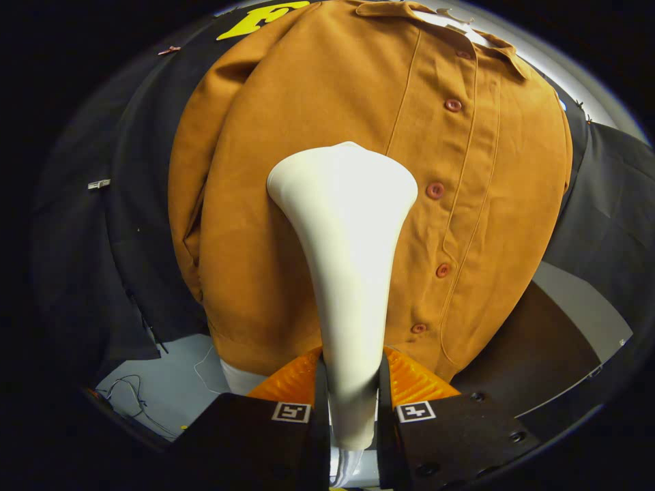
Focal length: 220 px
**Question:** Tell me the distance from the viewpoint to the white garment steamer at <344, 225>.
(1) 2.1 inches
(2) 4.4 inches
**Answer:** 2

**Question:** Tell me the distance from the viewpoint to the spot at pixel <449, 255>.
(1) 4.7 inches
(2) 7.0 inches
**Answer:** 2

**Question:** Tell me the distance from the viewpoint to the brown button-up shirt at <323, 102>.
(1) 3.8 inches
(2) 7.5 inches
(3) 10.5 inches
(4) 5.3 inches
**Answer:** 4

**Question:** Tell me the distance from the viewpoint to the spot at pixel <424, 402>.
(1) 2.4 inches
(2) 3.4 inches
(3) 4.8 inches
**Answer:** 1

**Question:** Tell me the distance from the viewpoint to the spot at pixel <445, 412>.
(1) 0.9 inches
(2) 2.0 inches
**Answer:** 2

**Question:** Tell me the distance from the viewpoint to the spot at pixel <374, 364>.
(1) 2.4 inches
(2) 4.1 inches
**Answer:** 2

